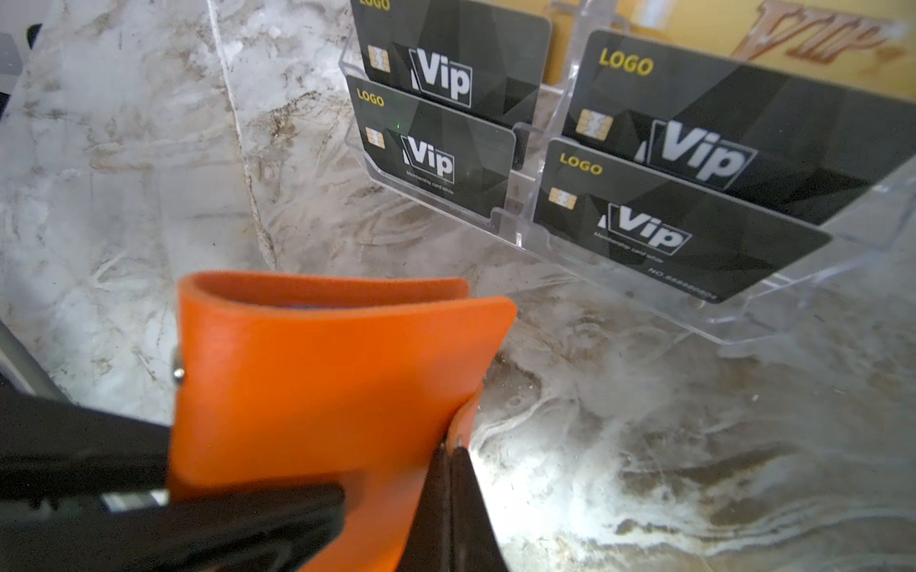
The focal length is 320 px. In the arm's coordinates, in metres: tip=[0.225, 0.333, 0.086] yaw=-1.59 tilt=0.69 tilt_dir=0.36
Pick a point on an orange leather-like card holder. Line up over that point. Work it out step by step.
Orange leather-like card holder: pixel (317, 377)
Going straight down, the gripper lands at: (490, 413)
Gap right in the image ≈ -0.013 m
Gap up in the image ≈ 0.029 m
Image right, in the arm's axes = (cos(yaw), sin(yaw)) = (cos(-1.59), sin(-1.59)) = (-0.019, -1.000)
Image up, in the arm's axes = (-sin(yaw), cos(yaw)) = (1.000, -0.019)
Move = gap right × image right + gap up × image up = -0.013 × (-0.019, -1.000) + 0.029 × (1.000, -0.019) = (0.029, 0.012) m
New position = tip + move = (0.225, 0.333) + (0.029, 0.012) = (0.254, 0.345) m
Length of the move = √(0.029² + 0.012²) = 0.031 m
Lined up to begin with (within 0.02 m)? 0.031 ≥ 0.02, so no
